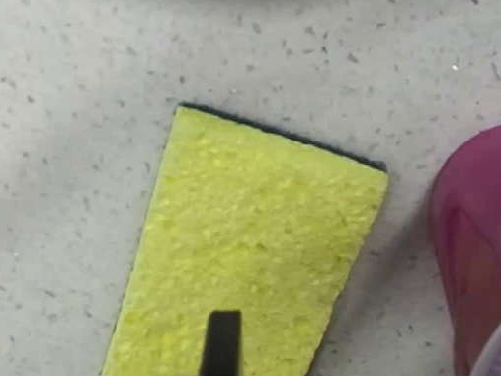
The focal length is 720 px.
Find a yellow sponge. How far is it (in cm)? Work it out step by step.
Location: (249, 243)
Edges: (137, 249), (333, 306)
Size in the image = √((333 - 137)² + (306 - 249)²) = 204 px
Real size ≈ 6.7 cm
Depth = focal length × real size / size in the image = 720 × 6.7 / 204 = 23.6 cm
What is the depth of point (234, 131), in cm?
21.8
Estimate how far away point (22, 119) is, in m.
0.233
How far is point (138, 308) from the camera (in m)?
0.243
